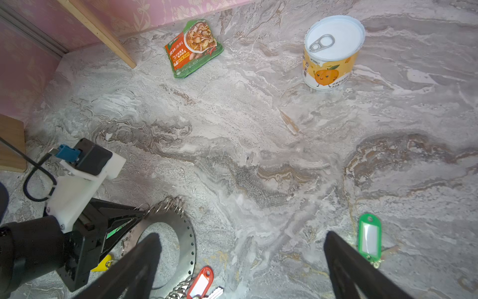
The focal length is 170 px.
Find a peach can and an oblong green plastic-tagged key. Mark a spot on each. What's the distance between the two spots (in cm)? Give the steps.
Peach can: pixel (336, 35), depth ≈ 23.1 cm
Oblong green plastic-tagged key: pixel (369, 242), depth ≈ 19.6 cm
Gap in the image plane ≈ 24.8 cm
Depth gap = 23.1 - 19.6 = 3.5 cm
Total distance = sqrt(gap in the image plane^2 + depth gap^2) = sqrt(24.8^2 + 3.5^2) = 25.0 cm
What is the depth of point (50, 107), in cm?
51.4
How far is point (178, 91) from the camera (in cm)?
37.4
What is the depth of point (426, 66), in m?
0.242
